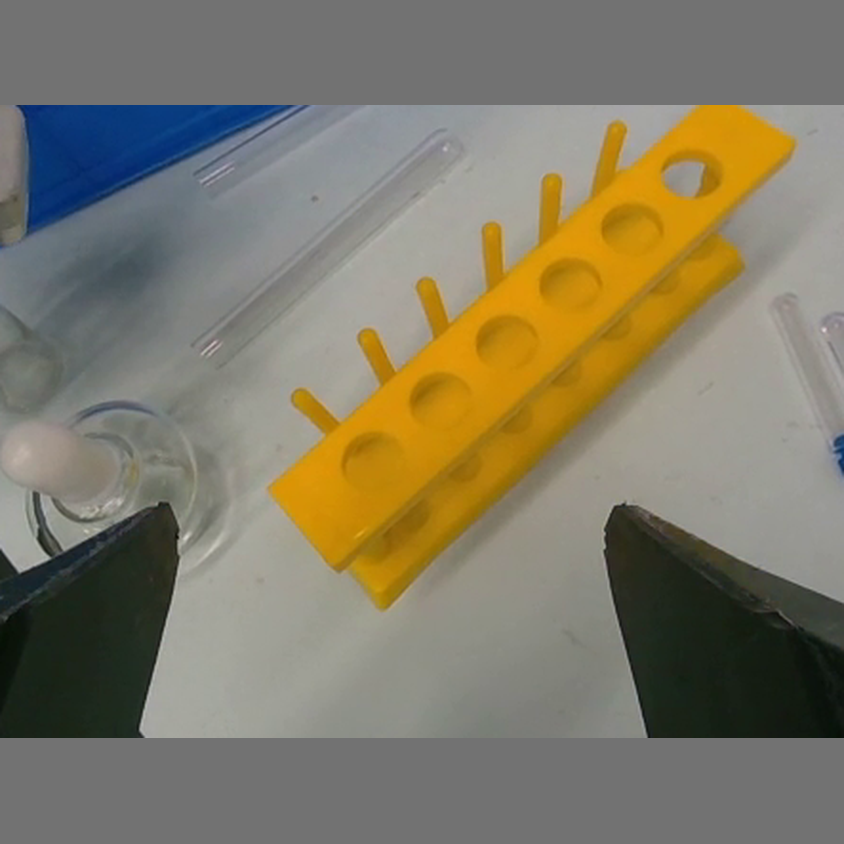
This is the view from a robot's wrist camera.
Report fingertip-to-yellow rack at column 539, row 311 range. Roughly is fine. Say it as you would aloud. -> fifteen centimetres
